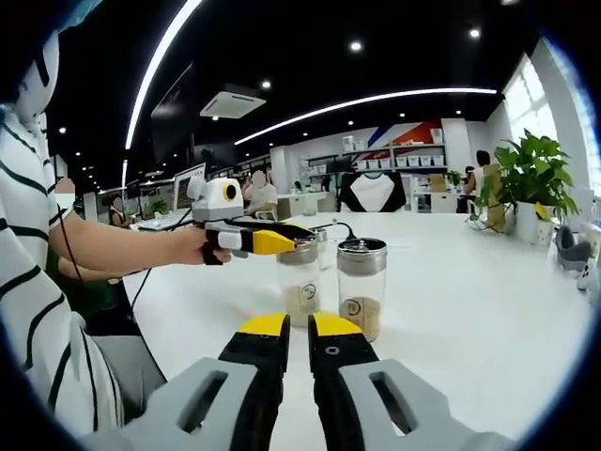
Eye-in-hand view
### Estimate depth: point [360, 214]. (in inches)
44.3 inches or so.

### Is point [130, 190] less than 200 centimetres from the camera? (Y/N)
N

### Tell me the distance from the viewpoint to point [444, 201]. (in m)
Its depth is about 2.163 metres.

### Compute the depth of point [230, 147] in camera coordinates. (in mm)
Point [230, 147] sits about 2175 millimetres away.

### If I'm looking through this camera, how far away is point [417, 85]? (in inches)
I'd say 102.5 inches.

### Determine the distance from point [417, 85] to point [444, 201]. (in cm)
approx 244.0 centimetres

